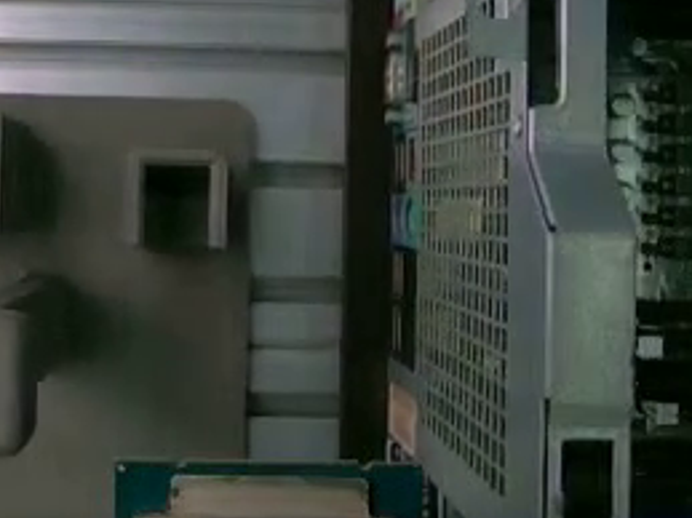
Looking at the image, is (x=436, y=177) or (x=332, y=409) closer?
(x=436, y=177)

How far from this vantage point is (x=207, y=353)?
36.2cm

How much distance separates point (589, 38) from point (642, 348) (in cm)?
15.4

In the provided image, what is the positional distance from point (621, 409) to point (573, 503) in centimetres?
2.0

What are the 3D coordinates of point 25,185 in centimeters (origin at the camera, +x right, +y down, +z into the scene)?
(-10.7, -2.4, 34.3)

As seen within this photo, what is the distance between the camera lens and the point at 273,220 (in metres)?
0.369

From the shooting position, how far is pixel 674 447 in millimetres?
371

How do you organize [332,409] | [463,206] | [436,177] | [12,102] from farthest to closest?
[332,409]
[12,102]
[436,177]
[463,206]

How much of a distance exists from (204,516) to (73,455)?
21.7cm

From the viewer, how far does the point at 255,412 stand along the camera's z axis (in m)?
0.372

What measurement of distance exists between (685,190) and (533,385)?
0.574ft

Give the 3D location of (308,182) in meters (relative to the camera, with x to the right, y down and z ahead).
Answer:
(-0.013, -0.027, 0.371)

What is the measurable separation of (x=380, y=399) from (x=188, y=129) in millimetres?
111

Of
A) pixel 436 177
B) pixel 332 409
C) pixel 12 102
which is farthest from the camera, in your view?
pixel 332 409

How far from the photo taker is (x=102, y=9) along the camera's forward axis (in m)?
0.356

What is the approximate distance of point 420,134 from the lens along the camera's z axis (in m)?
0.318

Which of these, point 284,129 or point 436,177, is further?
point 284,129

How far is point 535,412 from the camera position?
213 millimetres

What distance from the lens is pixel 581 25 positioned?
0.723 ft

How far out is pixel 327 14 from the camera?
368mm

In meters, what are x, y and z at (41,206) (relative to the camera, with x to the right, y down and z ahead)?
(-0.103, -0.017, 0.350)

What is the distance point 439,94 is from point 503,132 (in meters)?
0.063

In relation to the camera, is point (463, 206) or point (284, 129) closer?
point (463, 206)
